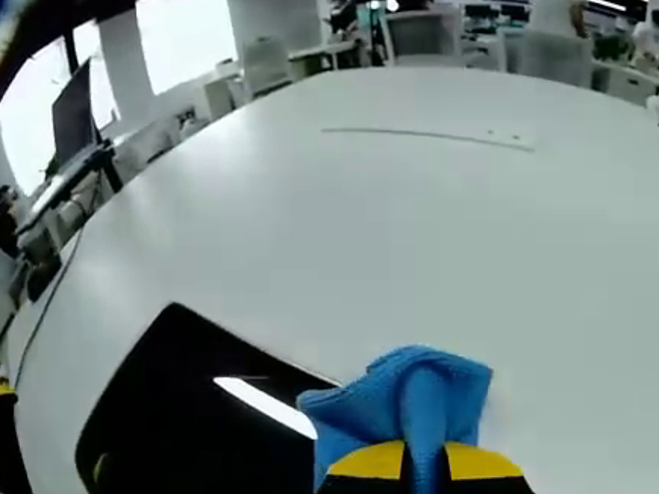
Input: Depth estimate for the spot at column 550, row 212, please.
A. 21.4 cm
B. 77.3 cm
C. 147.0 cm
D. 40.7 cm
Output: A
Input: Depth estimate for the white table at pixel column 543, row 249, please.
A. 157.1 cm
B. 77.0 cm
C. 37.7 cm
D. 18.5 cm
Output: D
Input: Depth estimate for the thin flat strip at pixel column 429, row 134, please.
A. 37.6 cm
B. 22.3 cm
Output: A
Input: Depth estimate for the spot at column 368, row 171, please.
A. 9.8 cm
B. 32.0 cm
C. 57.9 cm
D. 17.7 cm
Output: B
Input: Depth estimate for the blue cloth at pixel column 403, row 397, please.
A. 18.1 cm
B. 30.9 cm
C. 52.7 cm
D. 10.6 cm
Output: D
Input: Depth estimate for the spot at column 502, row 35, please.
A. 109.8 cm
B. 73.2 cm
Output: A
